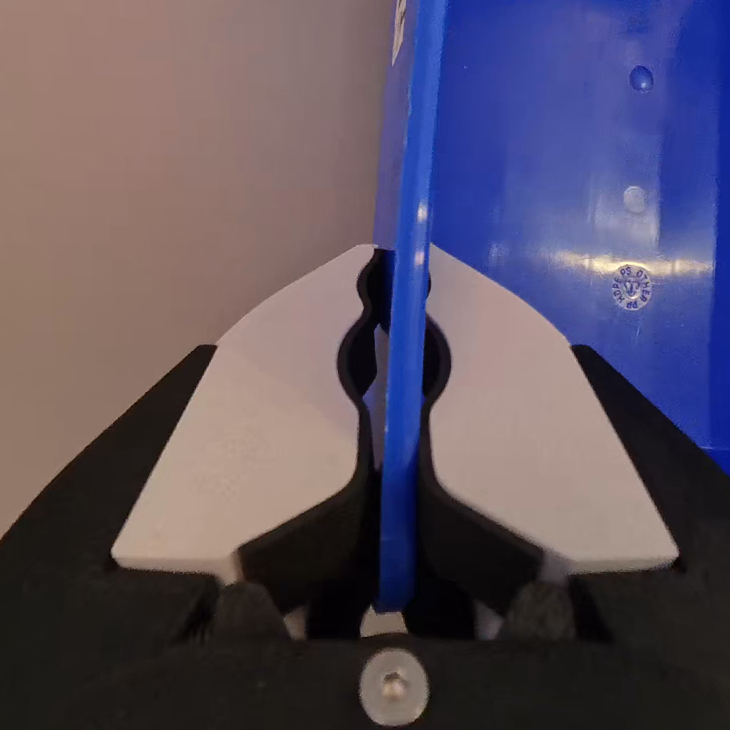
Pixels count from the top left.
The z-distance from the camera to point x=563, y=360 is 3.5in.
Of point x=128, y=483 and point x=51, y=468, nearest the camera position is point x=128, y=483.
A string stretched from point x=51, y=468 to point x=563, y=360 would measure 7.8in.
Of point x=27, y=127 and point x=103, y=558, the one farther from the camera is point x=27, y=127.
Point x=630, y=551 has a depth from the camera of 2.6in.
The distance between the lens and point x=108, y=635 is 2.4in.
The direct distance between point x=128, y=483 and point x=27, y=127 works out to 7.1in.
